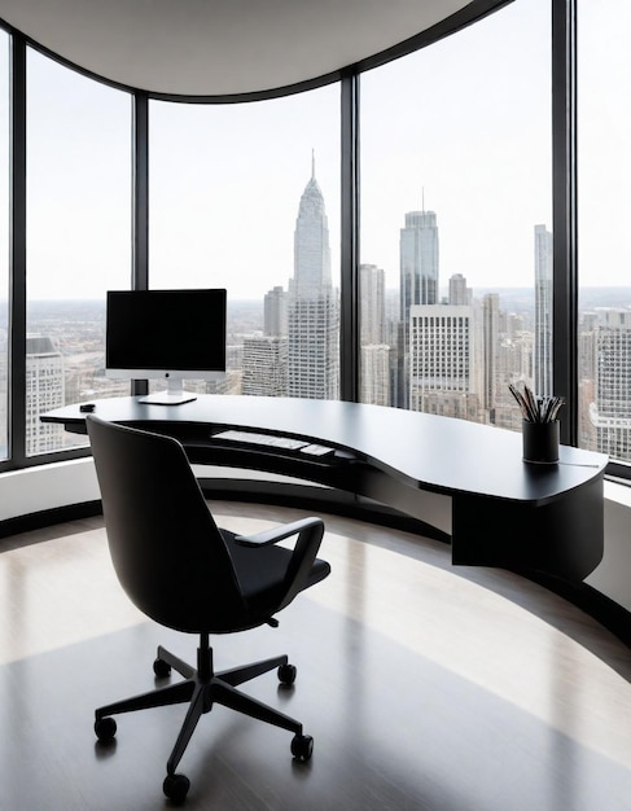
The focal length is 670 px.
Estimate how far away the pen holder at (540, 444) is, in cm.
191.0
